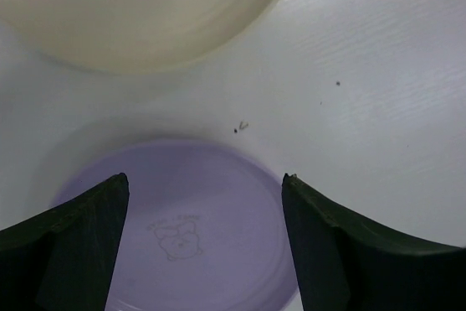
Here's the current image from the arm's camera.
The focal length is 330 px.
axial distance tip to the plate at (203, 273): 1.3 centimeters.
